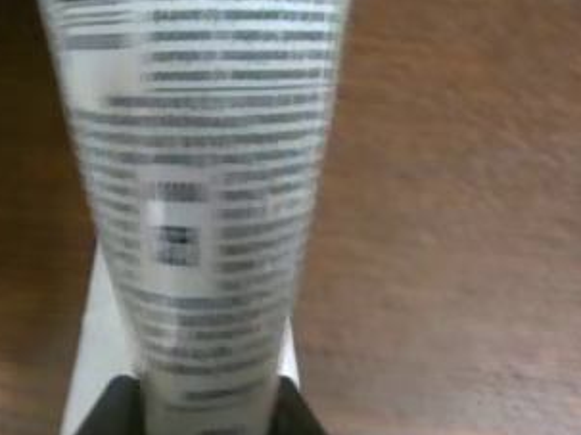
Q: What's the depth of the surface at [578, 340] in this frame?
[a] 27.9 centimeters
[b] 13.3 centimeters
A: [b]
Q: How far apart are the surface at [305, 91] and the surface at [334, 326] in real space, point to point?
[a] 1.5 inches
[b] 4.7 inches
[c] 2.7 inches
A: [c]
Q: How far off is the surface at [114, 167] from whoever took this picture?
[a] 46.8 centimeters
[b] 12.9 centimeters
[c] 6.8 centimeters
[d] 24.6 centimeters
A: [c]
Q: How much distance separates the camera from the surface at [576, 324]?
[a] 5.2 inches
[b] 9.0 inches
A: [a]
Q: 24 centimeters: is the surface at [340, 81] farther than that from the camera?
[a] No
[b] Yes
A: [a]
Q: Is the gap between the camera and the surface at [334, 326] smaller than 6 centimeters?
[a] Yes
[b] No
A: [b]
